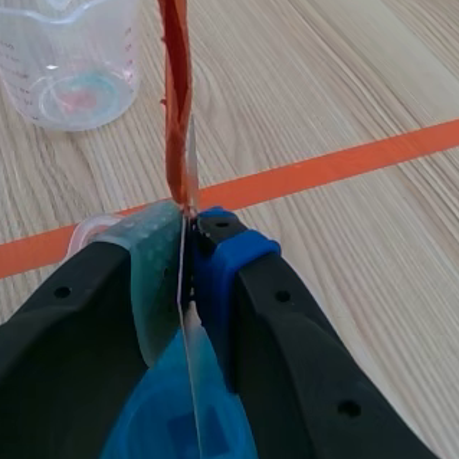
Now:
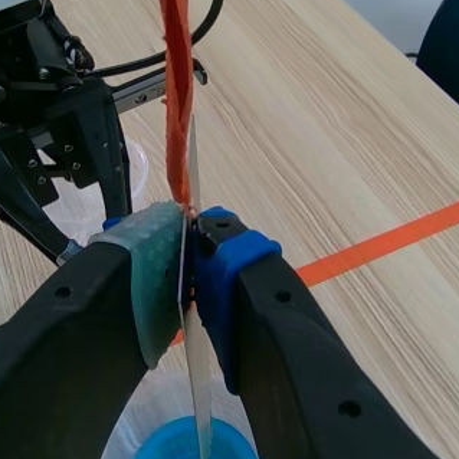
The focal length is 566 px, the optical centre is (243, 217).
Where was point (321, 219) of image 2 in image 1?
[378, 95]
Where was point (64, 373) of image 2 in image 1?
on the gripper
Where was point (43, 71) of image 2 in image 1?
out of view
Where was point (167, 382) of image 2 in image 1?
hidden
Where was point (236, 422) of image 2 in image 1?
hidden
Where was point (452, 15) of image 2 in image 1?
out of view
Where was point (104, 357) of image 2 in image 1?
on the gripper
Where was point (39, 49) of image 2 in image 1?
out of view
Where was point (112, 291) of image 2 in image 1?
on the gripper
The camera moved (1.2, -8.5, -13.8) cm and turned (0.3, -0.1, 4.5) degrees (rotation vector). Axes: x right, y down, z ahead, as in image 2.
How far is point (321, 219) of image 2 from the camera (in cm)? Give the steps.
Same point in image 1: (378, 95)
Lens distortion: small
Corrected for the turn = (378, 95) rotated by (-0.3, 0.1, -4.5) degrees = (369, 88)
Disparity in y = 88 - 219 = -131 px
Pixels from centre = 88 - 217 = -129 px
Depth = (focal length × move down - pixels from centre × move ahead) / disparity = (566 × (-8.5) - (-129) × (-13.8)) / (-131) = (-4811 - 1780.2) / (-131) = -6591.2 / (-131) = 50.3 cm
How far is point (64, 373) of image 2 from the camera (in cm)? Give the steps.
Same point in image 1: it moves with the camera, so can't triangulate
Depth ≈ 7.9 cm
